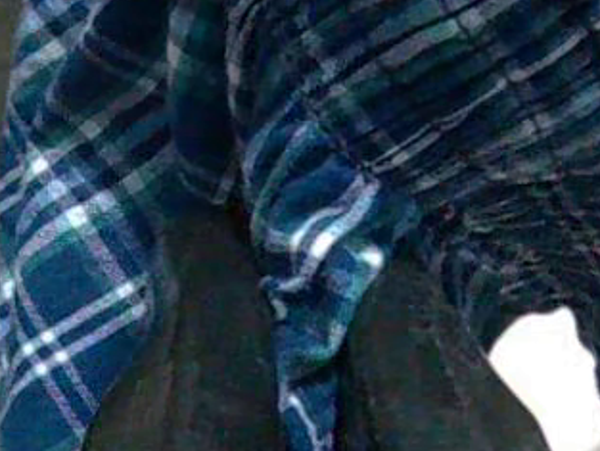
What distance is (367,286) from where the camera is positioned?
0.245ft

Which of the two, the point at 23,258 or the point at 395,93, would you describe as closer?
the point at 395,93

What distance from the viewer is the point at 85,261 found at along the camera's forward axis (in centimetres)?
10.6

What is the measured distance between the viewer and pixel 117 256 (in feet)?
0.351

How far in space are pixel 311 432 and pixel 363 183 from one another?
2.5 cm

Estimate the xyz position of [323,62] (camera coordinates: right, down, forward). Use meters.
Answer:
(0.002, -0.016, 0.076)

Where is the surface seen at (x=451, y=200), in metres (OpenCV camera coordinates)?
(0.016, -0.003, 0.085)

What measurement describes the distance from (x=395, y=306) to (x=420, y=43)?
24mm

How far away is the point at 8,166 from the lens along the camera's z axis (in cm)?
11.8

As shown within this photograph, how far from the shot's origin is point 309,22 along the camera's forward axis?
0.075 meters

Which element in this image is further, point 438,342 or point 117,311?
point 117,311

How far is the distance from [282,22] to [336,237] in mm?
22

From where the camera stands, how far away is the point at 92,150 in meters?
0.111

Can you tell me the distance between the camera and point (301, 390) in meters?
0.072

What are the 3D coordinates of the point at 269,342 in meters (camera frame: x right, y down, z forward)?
(-0.003, 0.010, 0.067)

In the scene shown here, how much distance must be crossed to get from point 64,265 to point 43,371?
1.5 cm

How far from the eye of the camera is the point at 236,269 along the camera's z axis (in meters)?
0.074

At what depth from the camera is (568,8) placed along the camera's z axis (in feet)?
0.216

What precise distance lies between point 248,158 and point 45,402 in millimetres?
46

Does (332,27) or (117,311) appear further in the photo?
(117,311)
